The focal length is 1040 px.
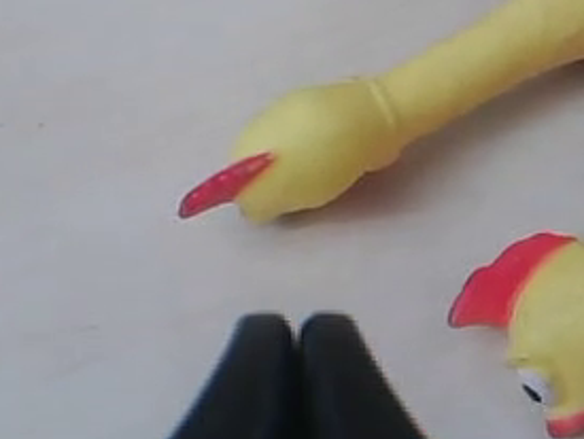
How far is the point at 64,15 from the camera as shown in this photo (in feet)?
1.412

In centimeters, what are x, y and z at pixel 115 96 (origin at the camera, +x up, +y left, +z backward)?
(4.8, 6.9, -40.8)

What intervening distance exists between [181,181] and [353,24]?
0.304 ft

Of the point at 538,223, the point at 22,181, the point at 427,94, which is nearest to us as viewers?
the point at 427,94

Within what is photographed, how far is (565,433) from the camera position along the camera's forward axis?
0.319 meters

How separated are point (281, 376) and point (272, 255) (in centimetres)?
26.9

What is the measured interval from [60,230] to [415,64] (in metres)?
0.144

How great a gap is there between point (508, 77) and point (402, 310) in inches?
3.37

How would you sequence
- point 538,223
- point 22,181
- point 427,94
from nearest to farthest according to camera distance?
point 427,94 → point 538,223 → point 22,181

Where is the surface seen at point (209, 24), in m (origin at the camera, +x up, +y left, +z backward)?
(0.079, 0.034, -0.417)

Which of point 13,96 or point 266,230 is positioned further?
point 13,96

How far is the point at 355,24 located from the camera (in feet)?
1.334

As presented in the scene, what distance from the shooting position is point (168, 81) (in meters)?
0.408

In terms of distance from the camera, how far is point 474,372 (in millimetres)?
342

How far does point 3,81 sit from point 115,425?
15.2cm

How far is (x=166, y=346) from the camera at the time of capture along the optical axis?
0.361m

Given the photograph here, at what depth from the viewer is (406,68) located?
1.123 feet

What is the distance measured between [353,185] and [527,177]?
2.41 inches

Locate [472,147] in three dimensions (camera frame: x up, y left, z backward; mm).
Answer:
(26, -65, -376)

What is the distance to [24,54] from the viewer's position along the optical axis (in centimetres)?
42.4

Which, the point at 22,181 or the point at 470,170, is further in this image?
the point at 22,181

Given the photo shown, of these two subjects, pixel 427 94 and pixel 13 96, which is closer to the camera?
pixel 427 94

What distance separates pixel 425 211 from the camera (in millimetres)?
368
